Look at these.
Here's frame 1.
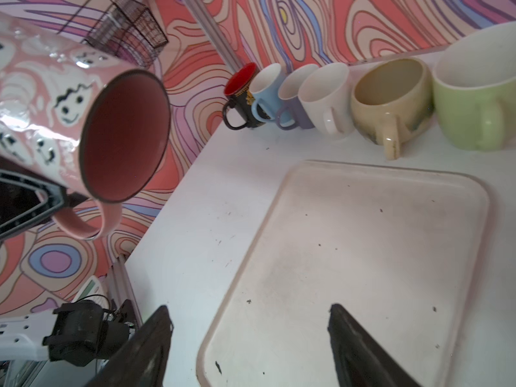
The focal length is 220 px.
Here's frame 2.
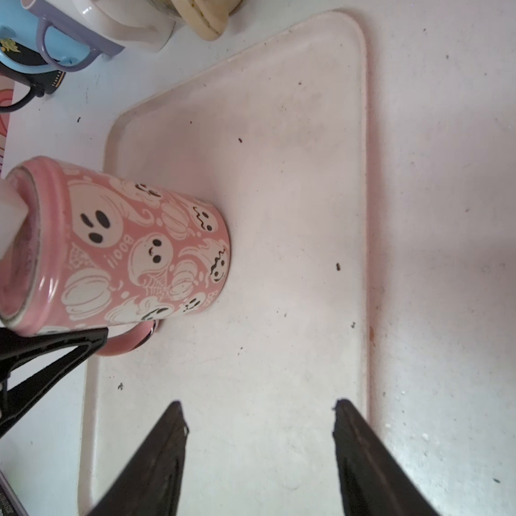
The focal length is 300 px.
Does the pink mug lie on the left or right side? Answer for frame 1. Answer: left
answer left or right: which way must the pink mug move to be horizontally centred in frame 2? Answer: right
